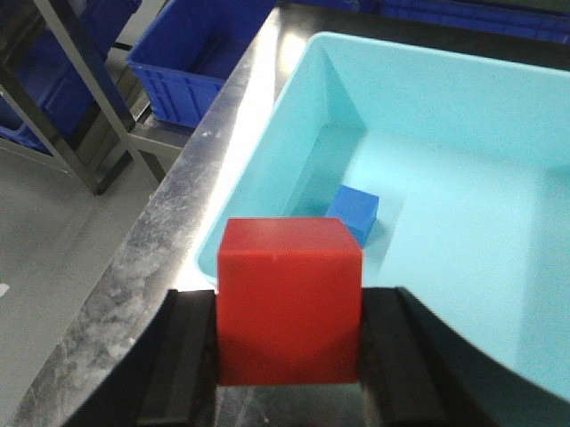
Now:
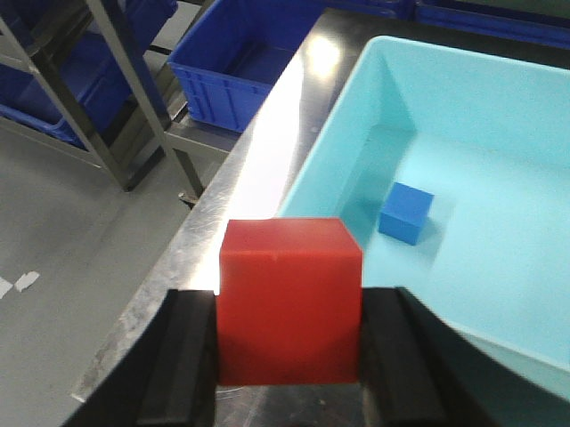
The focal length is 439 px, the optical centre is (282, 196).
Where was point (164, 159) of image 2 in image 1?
[132, 161]
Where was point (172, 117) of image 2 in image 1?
[135, 118]
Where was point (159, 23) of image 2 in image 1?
[124, 19]
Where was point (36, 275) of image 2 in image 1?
[7, 287]
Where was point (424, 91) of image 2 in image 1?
[370, 88]
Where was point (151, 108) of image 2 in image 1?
[112, 110]
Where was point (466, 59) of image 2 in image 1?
[407, 54]
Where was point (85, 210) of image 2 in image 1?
[55, 216]
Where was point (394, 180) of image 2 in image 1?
[342, 181]
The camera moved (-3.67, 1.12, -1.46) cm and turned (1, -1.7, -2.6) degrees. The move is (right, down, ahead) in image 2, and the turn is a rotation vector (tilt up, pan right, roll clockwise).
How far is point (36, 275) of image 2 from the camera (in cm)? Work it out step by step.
Match in image 1: (7, 287)
Lens distortion: small
Without the rotation = (7, 287) rotated by (-1, 1.7, 2.6) degrees = (20, 281)
Disparity in x = 20 - 36 = -16 px
Pixels from centre = 20 - 282 = -262 px
Depth = (focal length * move right - pixels from centre * move ahead) / disparity = (439 * (-3.67) - (-262) * (-1.46)) / (-16) = (-1611.13 - 382.52) / (-16) = -1993.65 / (-16) = 124.6 cm
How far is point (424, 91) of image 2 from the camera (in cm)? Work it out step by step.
Match in image 1: (370, 88)
Lens distortion: small
Without the rotation = (370, 88) rotated by (-1, 1.7, 2.6) degrees = (388, 100)
Disparity in x = 388 - 424 = -36 px
Pixels from centre = 388 - 282 = 106 px
Depth = (focal length * move right - pixels from centre * move ahead) / disparity = (439 * (-3.67) - 106 * (-1.46)) / (-36) = (-1611.13 - (-154.76)) / (-36) = -1456.37 / (-36) = 40.5 cm
